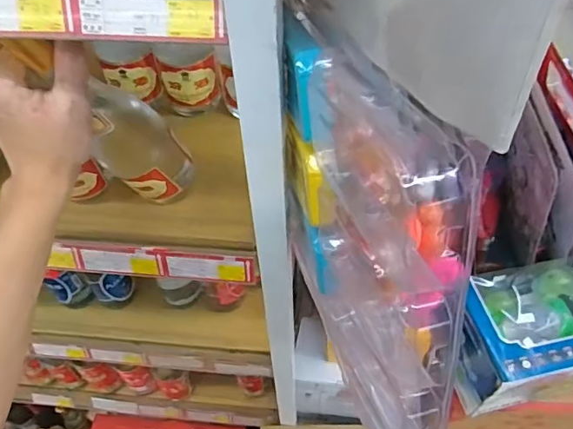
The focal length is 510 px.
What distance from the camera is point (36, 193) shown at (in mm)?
397

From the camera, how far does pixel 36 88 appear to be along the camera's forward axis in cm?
38.7

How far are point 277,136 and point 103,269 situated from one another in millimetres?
304

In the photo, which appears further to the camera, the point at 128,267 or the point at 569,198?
the point at 569,198

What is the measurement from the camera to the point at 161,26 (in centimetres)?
31.2

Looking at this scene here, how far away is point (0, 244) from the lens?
0.40 meters

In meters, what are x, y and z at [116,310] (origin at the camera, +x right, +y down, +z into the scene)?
(-0.285, 0.160, 0.841)

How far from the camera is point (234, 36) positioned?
0.995 feet

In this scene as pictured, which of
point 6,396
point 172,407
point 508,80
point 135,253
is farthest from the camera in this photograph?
point 172,407

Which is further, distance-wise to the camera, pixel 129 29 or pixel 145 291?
pixel 145 291

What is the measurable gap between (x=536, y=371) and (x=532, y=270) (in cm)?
17.9

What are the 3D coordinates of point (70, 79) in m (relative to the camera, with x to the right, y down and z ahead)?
(-0.160, -0.100, 0.375)

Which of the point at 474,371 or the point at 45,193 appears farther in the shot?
the point at 474,371

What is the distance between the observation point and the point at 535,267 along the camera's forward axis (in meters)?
0.82

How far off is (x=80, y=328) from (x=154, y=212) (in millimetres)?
384

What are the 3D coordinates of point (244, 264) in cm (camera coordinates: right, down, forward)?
(-4.5, 5.3, 53.9)

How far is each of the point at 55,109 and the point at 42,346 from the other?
56.1 cm

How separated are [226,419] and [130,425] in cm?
26.9

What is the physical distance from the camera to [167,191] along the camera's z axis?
540 mm

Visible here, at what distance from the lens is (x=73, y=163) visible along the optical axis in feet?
1.34

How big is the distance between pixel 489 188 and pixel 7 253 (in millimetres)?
652

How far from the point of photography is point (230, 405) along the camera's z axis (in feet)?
3.36

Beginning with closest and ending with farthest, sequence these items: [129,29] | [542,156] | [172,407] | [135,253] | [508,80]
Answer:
[508,80]
[129,29]
[135,253]
[542,156]
[172,407]
